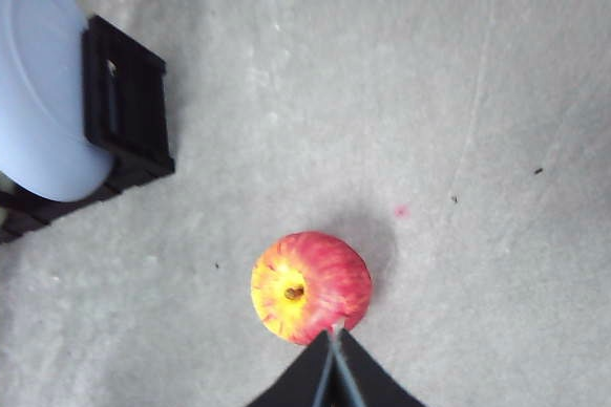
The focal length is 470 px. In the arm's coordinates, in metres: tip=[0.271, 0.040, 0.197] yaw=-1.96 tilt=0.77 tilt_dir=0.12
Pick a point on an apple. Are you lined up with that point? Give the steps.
Apple: at (310, 280)
Where the gripper would land, going straight down: (459, 367)
Offset right in the picture ≈ -0.072 m
Offset up in the picture ≈ 0.048 m
Picture right, in the arm's axes = (cos(yaw), sin(yaw)) = (cos(-1.96), sin(-1.96)) = (-0.379, -0.925)
Picture up, in the arm's axes = (-sin(yaw), cos(yaw)) = (0.925, -0.379)
Move = offset right × picture right + offset up × picture up = -0.072 × (-0.379, -0.925) + 0.048 × (0.925, -0.379) = (0.072, 0.048) m
New position = tip + move = (0.271, 0.040) + (0.072, 0.048) = (0.343, 0.088) m
Length of the move = √(0.072² + 0.048²) = 0.087 m
Lined up (within 0.02 m)? 0.087 ≥ 0.02, so no
